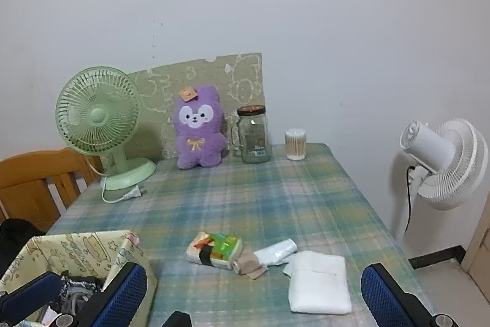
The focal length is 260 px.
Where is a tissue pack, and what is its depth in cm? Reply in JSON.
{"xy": [215, 248], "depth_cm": 36.7}
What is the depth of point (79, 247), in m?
0.296
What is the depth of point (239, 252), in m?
0.378
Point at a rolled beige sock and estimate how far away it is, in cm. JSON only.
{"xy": [249, 266], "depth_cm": 34.4}
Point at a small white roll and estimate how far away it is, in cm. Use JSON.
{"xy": [276, 252], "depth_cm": 35.7}
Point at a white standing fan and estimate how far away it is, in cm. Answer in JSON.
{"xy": [445, 162], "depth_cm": 58.9}
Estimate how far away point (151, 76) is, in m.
0.655
